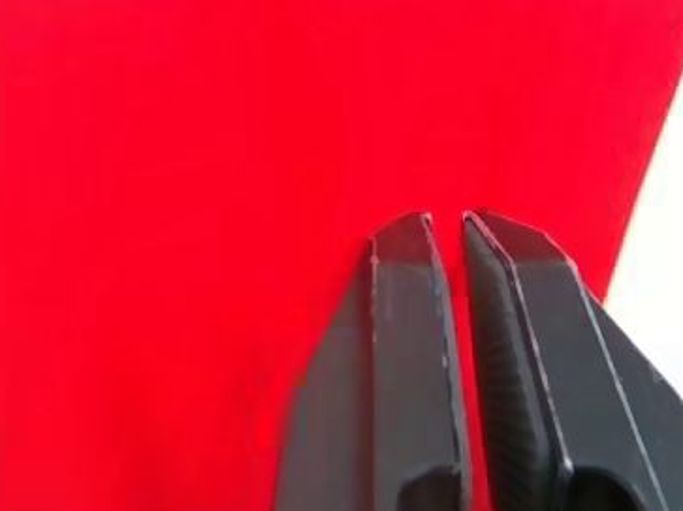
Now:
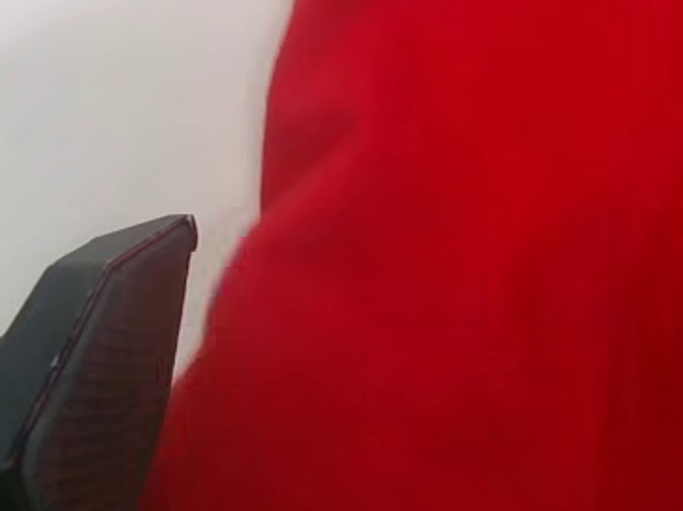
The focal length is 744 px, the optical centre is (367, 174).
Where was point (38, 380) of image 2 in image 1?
on the gripper
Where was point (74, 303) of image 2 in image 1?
on the gripper
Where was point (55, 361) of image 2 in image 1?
on the gripper
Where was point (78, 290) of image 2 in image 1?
on the gripper
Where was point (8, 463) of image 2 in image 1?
on the gripper
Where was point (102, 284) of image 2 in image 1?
on the gripper
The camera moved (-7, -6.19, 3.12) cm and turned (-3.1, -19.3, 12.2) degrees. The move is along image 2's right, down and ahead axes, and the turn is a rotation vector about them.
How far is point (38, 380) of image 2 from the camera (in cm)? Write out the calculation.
In image 1: it moves with the camera, so can't triangulate
Estimated depth ~ 6.1 cm
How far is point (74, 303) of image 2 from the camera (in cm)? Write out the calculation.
In image 1: it moves with the camera, so can't triangulate
Estimated depth ~ 6.8 cm
